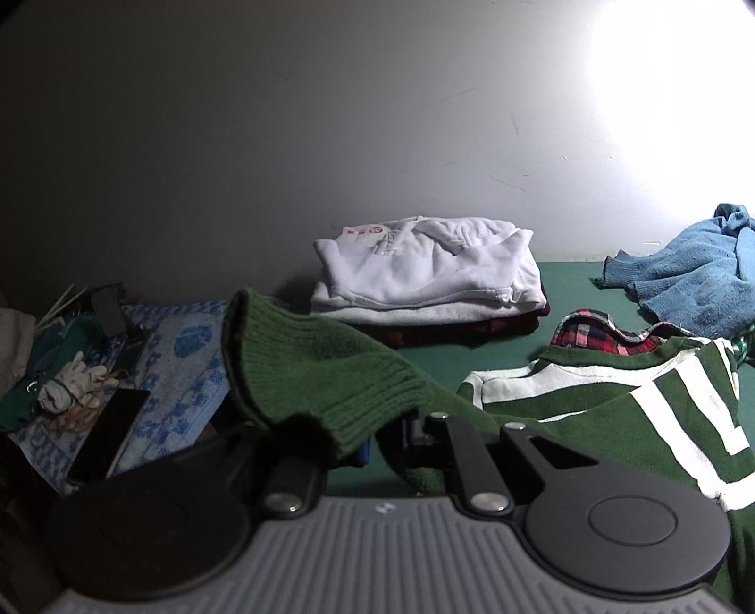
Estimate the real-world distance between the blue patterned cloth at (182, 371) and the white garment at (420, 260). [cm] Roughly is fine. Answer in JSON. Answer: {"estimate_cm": 36}
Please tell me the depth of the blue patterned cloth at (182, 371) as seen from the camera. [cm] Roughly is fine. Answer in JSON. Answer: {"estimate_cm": 42}
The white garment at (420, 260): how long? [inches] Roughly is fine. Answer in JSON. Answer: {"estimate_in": 9}
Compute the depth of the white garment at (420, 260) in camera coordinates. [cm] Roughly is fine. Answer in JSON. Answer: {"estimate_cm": 41}
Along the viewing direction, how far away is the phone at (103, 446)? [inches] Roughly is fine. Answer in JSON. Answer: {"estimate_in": 12}
